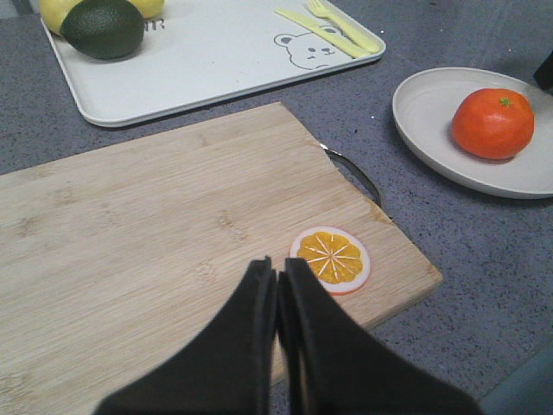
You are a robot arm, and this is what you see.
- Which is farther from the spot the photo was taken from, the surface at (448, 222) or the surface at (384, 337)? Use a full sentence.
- Measured from the camera, the farther of the surface at (448, 222) and the surface at (384, 337) is the surface at (448, 222).
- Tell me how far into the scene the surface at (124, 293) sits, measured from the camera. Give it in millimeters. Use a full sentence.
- The surface at (124, 293) lies at roughly 281 mm from the camera.
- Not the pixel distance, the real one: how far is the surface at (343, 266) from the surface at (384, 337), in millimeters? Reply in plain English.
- Straight-line distance, the surface at (343, 266) to the surface at (384, 337): 54 mm.
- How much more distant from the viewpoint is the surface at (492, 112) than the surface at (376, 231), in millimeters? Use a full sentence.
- Along the optical axis, the surface at (492, 112) lies beyond the surface at (376, 231) by 59 mm.
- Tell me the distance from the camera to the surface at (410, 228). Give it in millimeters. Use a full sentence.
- Looking through the camera, the surface at (410, 228) is about 359 mm away.
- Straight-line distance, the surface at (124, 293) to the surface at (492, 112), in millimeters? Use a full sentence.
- The segment joining the surface at (124, 293) and the surface at (492, 112) has a length of 347 mm.
